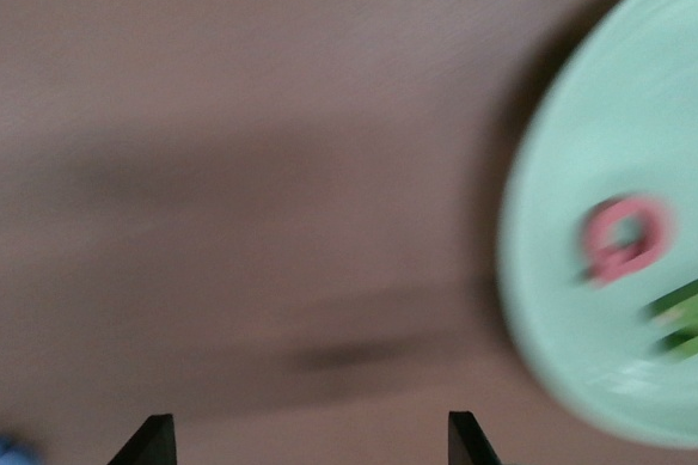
For the fingertips, which is closer: the pink round letter at (x=623, y=239) or the green letter at (x=689, y=314)? Answer: pink round letter
